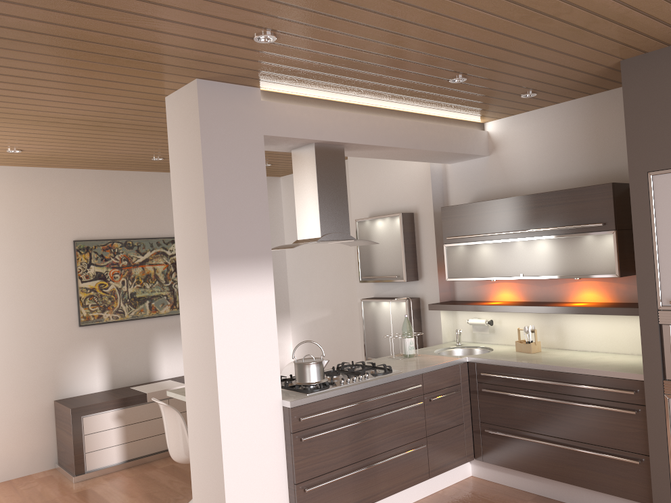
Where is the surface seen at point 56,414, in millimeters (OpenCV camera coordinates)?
(-2466, 1444, 5307)

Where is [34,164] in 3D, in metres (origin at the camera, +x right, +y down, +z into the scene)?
(-2.64, -0.76, 5.27)

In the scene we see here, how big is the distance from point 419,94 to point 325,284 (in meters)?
3.09

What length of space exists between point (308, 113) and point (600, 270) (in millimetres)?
2115

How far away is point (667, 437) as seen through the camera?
3306 mm

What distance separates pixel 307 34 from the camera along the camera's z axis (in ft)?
8.82

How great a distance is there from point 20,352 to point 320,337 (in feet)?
9.64

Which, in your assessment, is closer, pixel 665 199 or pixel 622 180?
pixel 665 199

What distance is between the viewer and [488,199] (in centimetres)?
485

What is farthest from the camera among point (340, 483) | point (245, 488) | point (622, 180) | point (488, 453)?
point (488, 453)

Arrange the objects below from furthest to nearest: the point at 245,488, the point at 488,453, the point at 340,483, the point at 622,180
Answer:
the point at 488,453, the point at 622,180, the point at 340,483, the point at 245,488

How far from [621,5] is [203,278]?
7.85 feet

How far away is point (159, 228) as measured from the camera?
6.11 m

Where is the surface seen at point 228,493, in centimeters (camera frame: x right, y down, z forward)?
(-57, 129, 319)

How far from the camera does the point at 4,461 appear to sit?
5.11 m

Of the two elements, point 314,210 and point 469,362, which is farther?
point 469,362

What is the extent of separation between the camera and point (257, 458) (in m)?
3.31

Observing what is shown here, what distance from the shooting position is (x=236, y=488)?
3.22 metres

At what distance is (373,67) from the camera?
3226 mm

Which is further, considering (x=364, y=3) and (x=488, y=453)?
(x=488, y=453)

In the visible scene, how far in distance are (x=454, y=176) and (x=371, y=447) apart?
2.44 metres

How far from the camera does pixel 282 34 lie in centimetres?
266

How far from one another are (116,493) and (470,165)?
3.83 m
